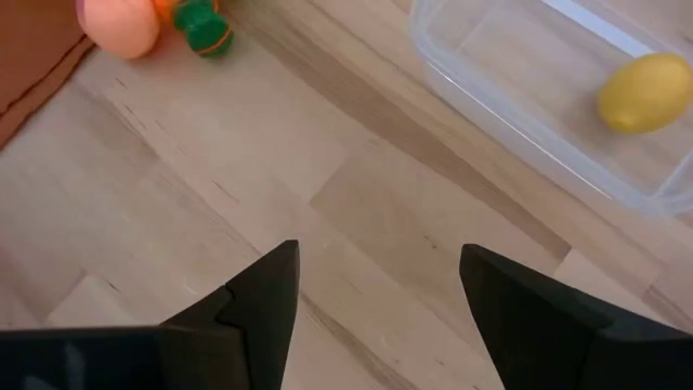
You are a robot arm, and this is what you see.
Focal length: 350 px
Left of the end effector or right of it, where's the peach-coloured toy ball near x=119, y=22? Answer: Should be left.
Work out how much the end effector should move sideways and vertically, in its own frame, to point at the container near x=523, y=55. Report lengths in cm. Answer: The alignment correction needed for the container near x=523, y=55 in the gripper frame is 11.8 centimeters to the right and 6.3 centimeters up.
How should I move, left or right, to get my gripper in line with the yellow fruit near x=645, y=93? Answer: Confirmed: right.
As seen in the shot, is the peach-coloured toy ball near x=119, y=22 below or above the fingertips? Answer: In the shot, the peach-coloured toy ball near x=119, y=22 is above the fingertips.
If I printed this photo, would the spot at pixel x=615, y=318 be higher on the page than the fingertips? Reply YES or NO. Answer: NO.
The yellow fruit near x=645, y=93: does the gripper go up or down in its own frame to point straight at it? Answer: In gripper coordinates, pointing straight at the yellow fruit near x=645, y=93 requires the gripper to move up.
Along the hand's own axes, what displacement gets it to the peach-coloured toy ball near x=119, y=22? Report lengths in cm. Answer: Go 16.0 centimeters to the left, 8.4 centimeters up and 16.1 centimeters forward.
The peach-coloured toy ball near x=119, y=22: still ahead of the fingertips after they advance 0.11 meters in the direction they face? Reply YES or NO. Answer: YES
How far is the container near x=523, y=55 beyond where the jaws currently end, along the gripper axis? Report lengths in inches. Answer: Around 6.8 inches to go.
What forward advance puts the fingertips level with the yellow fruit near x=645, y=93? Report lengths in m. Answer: That'd be 0.115 meters.
